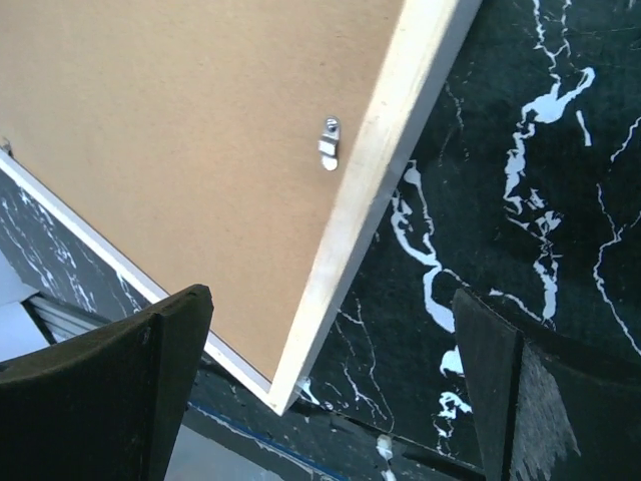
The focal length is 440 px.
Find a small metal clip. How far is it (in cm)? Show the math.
Pixel: (329, 139)
Endpoints: (327, 169), (330, 116)
Size in the image = √((330 - 327)² + (169 - 116)²) = 53 px
Actual size ≈ 2.2 cm
Depth = focal length · actual size / size in the image = 440 · 2.2 / 53 = 18.3 cm
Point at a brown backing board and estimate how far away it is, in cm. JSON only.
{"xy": [158, 102], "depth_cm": 22.5}
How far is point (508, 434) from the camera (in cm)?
9.9
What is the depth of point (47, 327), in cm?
73.5
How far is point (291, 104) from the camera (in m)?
0.178
